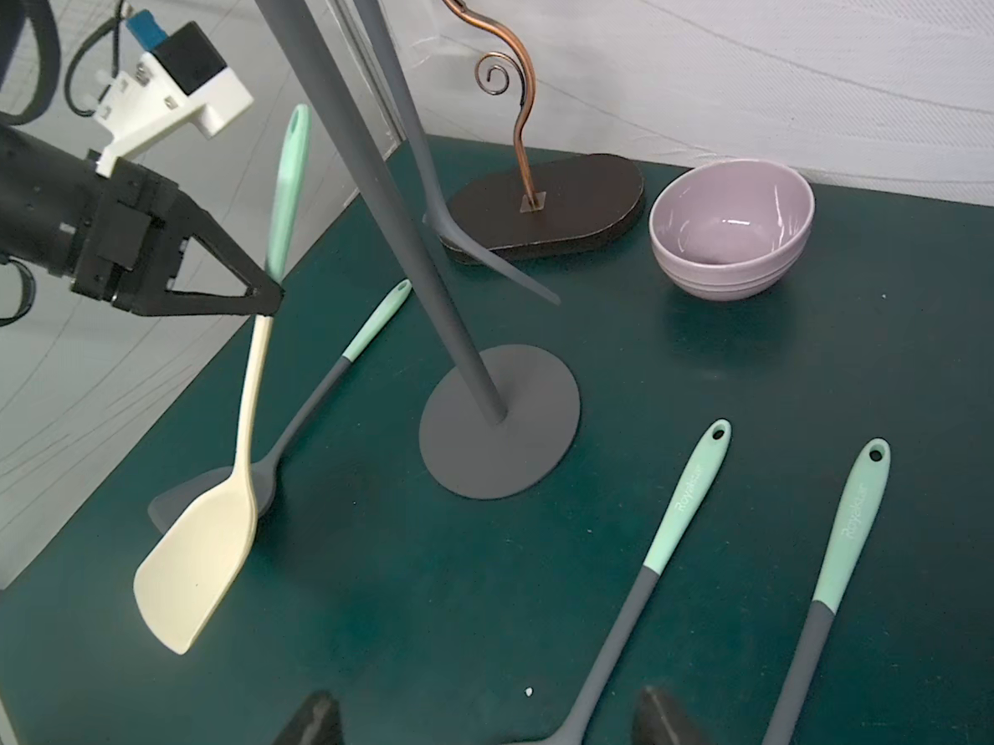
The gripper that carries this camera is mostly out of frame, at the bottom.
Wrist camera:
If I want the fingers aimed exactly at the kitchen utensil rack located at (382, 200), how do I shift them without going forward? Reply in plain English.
Roughly 5.4 cm to the left and 4.3 cm up.

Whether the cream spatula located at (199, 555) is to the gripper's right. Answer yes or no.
No.

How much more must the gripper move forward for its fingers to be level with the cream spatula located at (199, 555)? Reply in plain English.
I'd say 22.1 cm.

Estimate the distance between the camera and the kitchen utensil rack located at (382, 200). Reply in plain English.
Looks like 30.8 cm.

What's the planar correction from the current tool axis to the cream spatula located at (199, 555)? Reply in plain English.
In the tool frame, pointing the fingers straight at the cream spatula located at (199, 555) calls for a shift of 18.3 cm to the left and 15.8 cm down.

